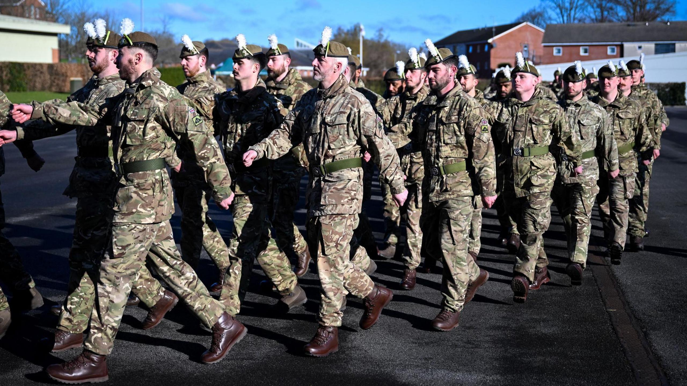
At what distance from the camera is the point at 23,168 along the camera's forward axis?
15.9 m

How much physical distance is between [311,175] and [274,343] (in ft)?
4.33

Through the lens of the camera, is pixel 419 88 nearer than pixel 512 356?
No

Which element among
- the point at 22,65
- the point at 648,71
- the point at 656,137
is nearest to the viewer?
the point at 656,137

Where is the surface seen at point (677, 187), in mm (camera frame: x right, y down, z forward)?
(6563, -113, 13828)

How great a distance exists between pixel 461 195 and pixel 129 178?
2.71 metres

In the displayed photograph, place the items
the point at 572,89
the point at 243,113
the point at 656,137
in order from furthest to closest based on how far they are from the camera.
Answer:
the point at 656,137 > the point at 572,89 > the point at 243,113

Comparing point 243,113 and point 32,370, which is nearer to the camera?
point 32,370

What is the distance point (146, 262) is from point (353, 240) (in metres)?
1.96

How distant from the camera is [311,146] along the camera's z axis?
5.37m

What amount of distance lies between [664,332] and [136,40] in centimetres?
458

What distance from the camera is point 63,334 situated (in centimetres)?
510

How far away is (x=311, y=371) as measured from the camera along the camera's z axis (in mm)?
4832

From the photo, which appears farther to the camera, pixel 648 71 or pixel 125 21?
pixel 648 71

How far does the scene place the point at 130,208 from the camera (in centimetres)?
468

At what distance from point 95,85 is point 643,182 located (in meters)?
6.80

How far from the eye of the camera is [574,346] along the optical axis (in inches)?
209

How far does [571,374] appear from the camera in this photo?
4.76 metres

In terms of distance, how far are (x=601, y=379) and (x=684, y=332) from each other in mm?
1347

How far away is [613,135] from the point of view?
791 cm

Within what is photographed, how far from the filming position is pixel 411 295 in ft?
22.2

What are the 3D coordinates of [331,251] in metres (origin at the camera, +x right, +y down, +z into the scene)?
(-0.09, 0.44, 5.26)

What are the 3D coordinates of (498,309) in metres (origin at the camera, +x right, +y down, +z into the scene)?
(1.39, 1.05, 6.32)
